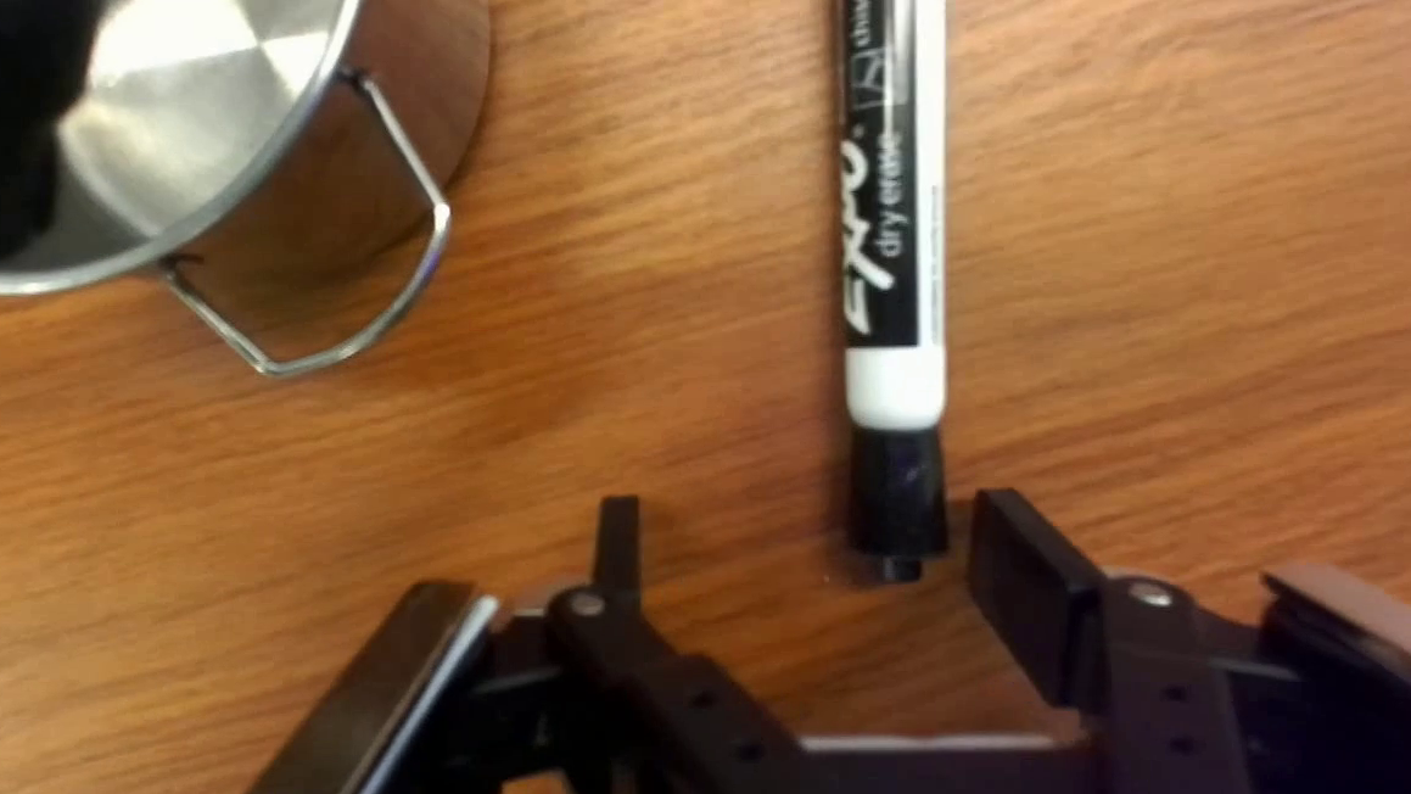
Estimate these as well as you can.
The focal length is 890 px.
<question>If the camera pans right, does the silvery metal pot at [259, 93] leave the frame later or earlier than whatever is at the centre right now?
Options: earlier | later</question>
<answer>earlier</answer>
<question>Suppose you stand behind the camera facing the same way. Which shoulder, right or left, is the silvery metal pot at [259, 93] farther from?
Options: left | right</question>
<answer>right</answer>
